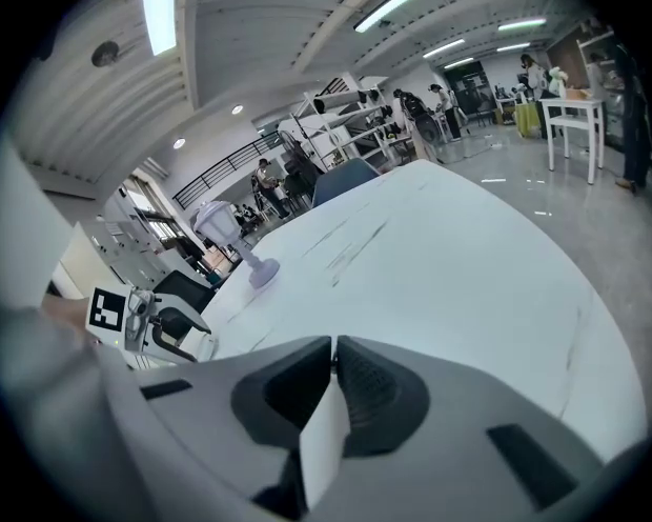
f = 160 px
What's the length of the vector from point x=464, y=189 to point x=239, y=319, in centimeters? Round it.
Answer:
43 centimeters
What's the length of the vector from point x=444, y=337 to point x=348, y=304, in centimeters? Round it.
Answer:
9 centimeters
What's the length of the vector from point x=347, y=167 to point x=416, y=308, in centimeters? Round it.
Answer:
83 centimeters
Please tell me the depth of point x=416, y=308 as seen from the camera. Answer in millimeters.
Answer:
111 millimeters
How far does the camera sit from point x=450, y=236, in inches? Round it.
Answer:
5 inches
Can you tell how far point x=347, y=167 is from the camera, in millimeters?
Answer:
752 millimeters
